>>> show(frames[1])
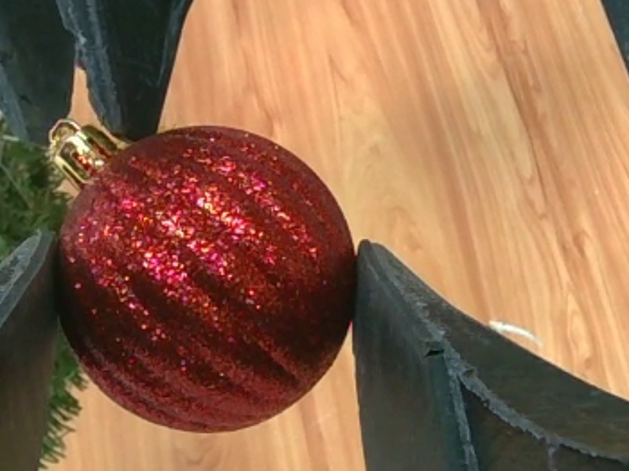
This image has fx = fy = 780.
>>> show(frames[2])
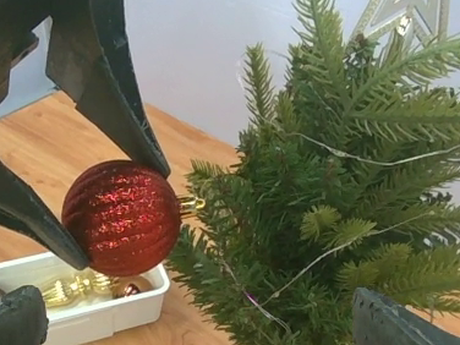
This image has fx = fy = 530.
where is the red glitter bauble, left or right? left
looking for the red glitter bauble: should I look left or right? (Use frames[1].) left
